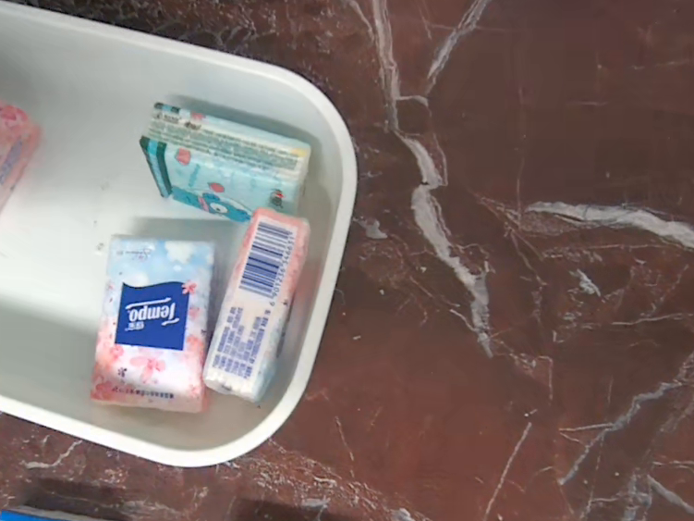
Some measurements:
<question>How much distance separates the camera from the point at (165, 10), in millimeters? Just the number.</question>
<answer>355</answer>
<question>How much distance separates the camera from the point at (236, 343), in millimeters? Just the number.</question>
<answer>255</answer>
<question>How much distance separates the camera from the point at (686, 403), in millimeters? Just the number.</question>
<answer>321</answer>
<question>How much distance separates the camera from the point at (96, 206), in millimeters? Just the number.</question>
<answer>318</answer>
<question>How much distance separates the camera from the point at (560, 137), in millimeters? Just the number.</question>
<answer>352</answer>
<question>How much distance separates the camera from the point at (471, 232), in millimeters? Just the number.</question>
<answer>335</answer>
